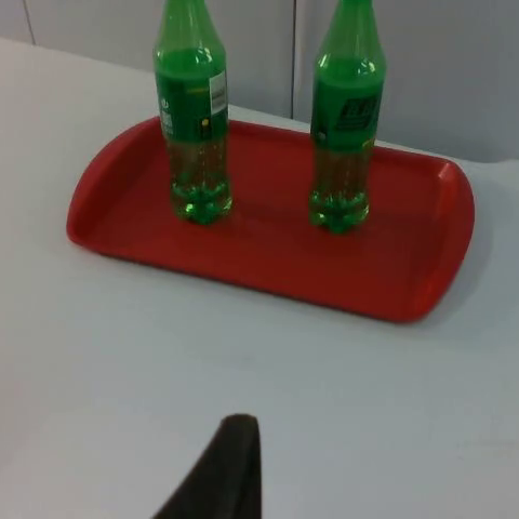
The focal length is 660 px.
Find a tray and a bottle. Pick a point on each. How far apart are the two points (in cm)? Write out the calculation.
Tray: pixel (388, 270), depth ≈ 61.3 cm
Bottle: pixel (188, 49), depth ≈ 54.0 cm
Offset in the image plane ≈ 25.1 cm
Depth offset = 61.3 - 54.0 = 7.3 cm
Total distance = sqrt(offset in the image plane^2 + depth offset^2) = sqrt(25.1^2 + 7.3^2) = 26.1 cm
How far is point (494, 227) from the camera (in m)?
0.668
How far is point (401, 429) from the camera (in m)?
0.488
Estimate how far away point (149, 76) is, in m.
0.890
